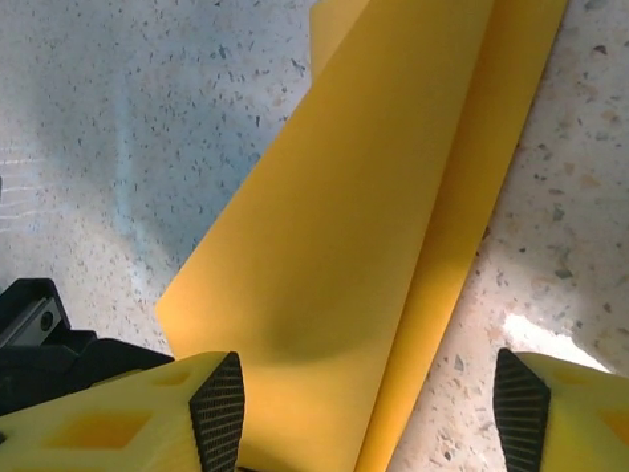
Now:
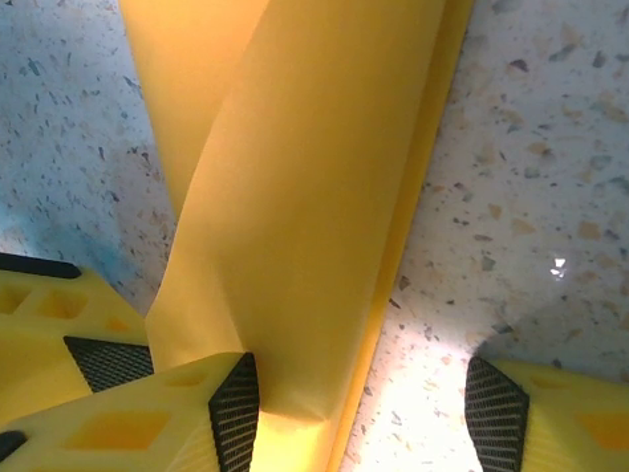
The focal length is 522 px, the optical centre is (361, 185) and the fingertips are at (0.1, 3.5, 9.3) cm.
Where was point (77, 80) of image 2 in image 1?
[254, 62]
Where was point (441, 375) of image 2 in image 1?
[505, 320]
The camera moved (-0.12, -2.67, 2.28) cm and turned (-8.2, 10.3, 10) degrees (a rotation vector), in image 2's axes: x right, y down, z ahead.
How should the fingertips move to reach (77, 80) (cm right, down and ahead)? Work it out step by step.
Same point in image 1: (254, 62)
Lens distortion: small
With the camera's turn undone = (254, 62) rotated by (8.2, -10.3, -10) degrees = (115, 2)
Disparity in y = 2 - 80 = -78 px
Pixels from centre = 2 - 185 = -183 px
Depth = (focal length * move down - pixels from centre * move ahead) / disparity = (522 * (-2.67) - (-183) * 2.28) / (-78) = (-1393.74 - (-417.24)) / (-78) = -976.5 / (-78) = 12.5 cm
Right of the camera = (x - centre x) * depth / focal length = (77 - 361) * 12.5 / 522 = -6.8 cm
Down from the camera = (y - centre y) * depth / focal length = (80 - 185) * 12.5 / 522 = -2.5 cm
Offset = (right, down, depth) - fingertips = (-6.8, -2.5, 12.5) - (0.1, 3.5, 9.3) = (-6.9, -6.0, 3.2) cm
Between the fingers? no
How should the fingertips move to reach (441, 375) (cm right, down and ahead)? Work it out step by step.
Same point in image 1: (505, 320)
Lens distortion: small
With the camera's turn undone = (505, 320) rotated by (8.2, -10.3, -10) degrees = (420, 222)
Disparity in y = 222 - 375 = -153 px
Pixels from centre = 222 - 185 = 37 px
Depth = (focal length * move down - pixels from centre * move ahead) / disparity = (522 * (-2.67) - 37 * 2.28) / (-153) = (-1393.74 - 84.36) / (-153) = -1478.1 / (-153) = 9.7 cm
Right of the camera = (x - centre x) * depth / focal length = (441 - 361) * 9.7 / 522 = 1.5 cm
Down from the camera = (y - centre y) * depth / focal length = (375 - 185) * 9.7 / 522 = 3.5 cm
Offset = (right, down, depth) - fingertips = (1.5, 3.5, 9.7) - (0.1, 3.5, 9.3) = (1.4, 0.0, 0.4) cm
Between the fingers? yes
